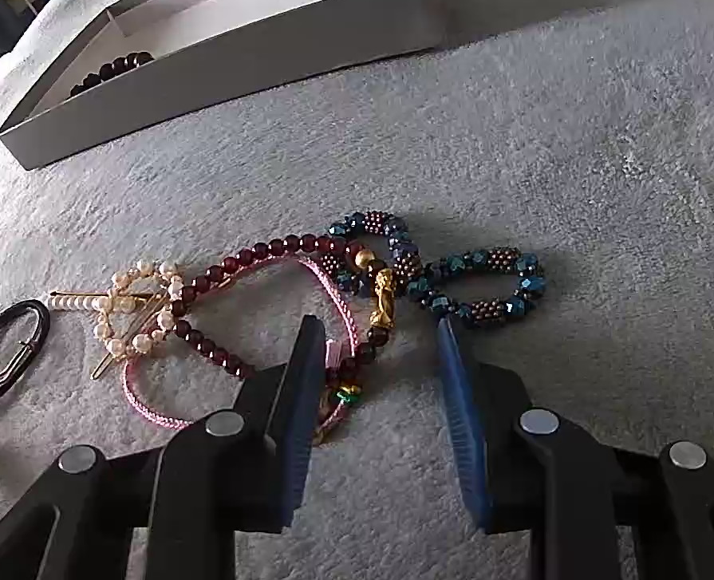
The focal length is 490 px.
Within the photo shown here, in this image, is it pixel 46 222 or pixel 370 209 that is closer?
pixel 370 209

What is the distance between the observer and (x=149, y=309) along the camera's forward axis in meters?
0.165

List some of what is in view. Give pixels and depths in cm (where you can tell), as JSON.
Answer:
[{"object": "gold charm", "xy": [381, 301], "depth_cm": 13.3}, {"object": "maroon bead bracelet", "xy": [224, 277]}, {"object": "blue bead bracelet", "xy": [463, 285]}, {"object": "pink cord bracelet", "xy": [340, 305]}]

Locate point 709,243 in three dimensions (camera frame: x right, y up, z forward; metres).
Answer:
(0.099, 0.009, 0.113)

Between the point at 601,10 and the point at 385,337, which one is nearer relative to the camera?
the point at 385,337

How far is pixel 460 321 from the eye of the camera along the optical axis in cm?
11.9

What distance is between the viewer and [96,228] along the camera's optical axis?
0.689 ft

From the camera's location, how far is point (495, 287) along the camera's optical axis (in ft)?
0.429

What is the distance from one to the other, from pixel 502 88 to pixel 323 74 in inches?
3.54

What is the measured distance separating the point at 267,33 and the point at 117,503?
197 mm

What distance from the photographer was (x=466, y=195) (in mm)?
152

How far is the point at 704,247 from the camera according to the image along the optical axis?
0.113 metres

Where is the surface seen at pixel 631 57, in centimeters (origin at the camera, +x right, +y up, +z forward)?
(11.4, 9.2, 16.3)

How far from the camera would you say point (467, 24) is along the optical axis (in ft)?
0.688

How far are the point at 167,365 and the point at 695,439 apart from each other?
15.1 centimetres

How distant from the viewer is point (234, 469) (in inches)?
2.94

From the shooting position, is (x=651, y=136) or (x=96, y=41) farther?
(x=96, y=41)

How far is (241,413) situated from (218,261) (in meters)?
0.096
